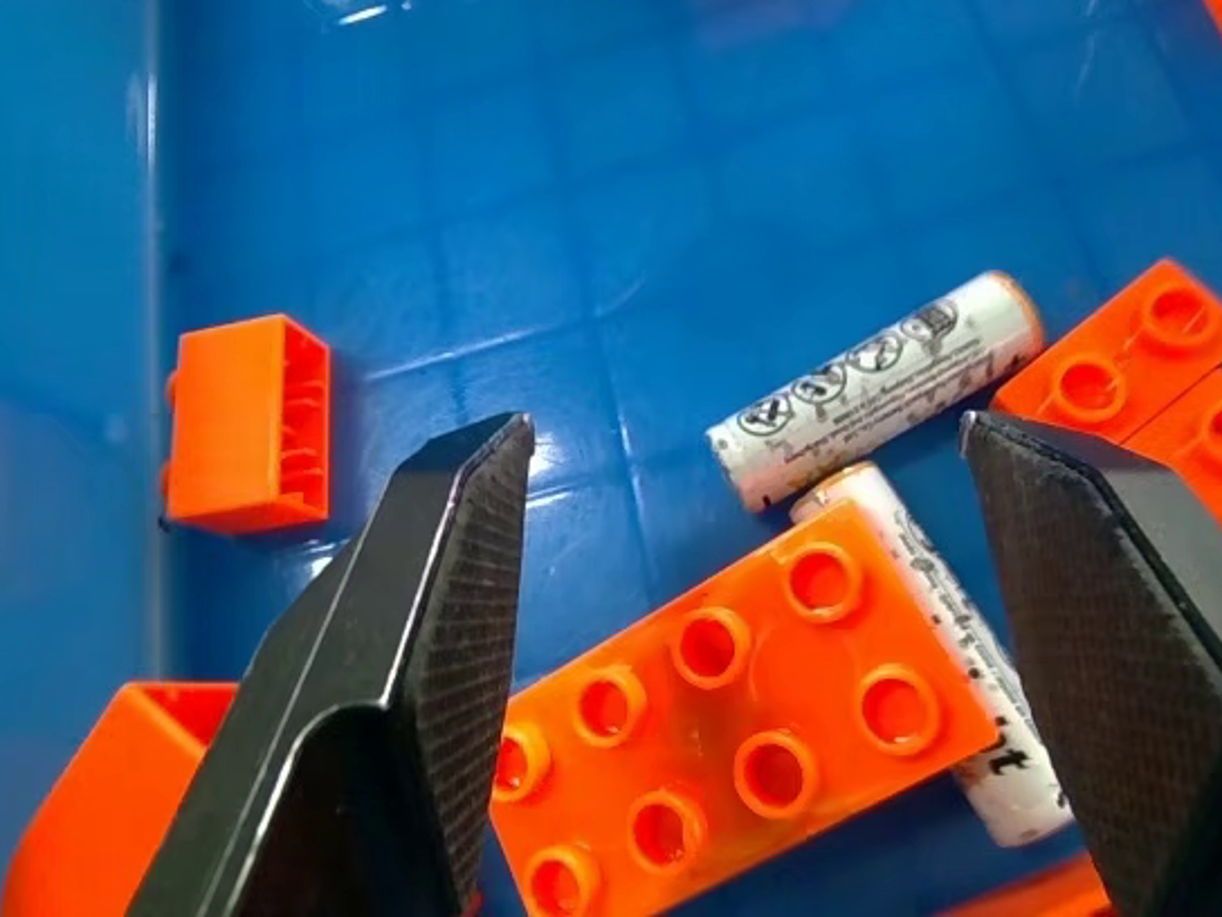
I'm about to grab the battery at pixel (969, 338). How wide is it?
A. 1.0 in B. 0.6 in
B.
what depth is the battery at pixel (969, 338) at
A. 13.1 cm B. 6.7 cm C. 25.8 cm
A.
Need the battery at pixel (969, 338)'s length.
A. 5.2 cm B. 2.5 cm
A.
